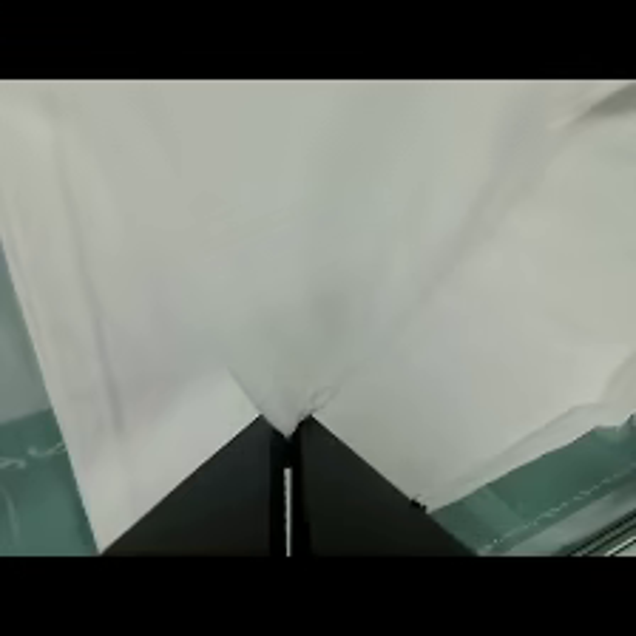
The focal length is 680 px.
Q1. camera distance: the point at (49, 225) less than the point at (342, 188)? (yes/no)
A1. Yes

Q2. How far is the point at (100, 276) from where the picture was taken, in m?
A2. Estimated at 0.252 metres.

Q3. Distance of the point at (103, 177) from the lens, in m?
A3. It's 0.237 metres away.

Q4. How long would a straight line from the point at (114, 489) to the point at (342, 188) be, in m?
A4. Approximately 0.163 metres.

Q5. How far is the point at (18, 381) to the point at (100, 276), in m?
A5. I get 0.050 metres.

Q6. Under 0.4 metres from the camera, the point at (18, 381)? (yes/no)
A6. Yes

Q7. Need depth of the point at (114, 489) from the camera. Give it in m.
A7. Maybe 0.299 metres.

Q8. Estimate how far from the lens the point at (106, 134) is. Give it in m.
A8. I'd say 0.231 metres.

